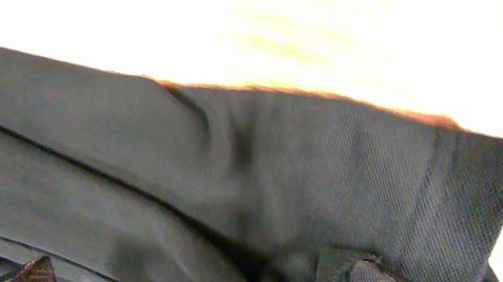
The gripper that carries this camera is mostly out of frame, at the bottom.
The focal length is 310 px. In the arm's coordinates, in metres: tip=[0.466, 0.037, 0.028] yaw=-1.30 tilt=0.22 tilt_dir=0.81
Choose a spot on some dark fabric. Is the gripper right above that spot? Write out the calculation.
Dark fabric: at (186, 190)
Spot straight below the gripper: (219, 226)
Offset right in the image ≈ -0.013 m
Offset up in the image ≈ 0.015 m
Image right, in the arm's axes = (cos(yaw), sin(yaw)) = (cos(-1.30), sin(-1.30)) = (0.267, -0.964)
Image up, in the arm's axes = (-sin(yaw), cos(yaw)) = (0.964, 0.267)
Move = offset right · image right + offset up · image up = -0.013 · (0.267, -0.964) + 0.015 · (0.964, 0.267) = (0.011, 0.017) m
New position = tip + move = (0.466, 0.037) + (0.011, 0.017) = (0.477, 0.054) m
Distance to move = √(0.011² + 0.017²) = 0.02025 m
Lined up (within 0.02 m)? 0.02025 ≥ 0.02, so no
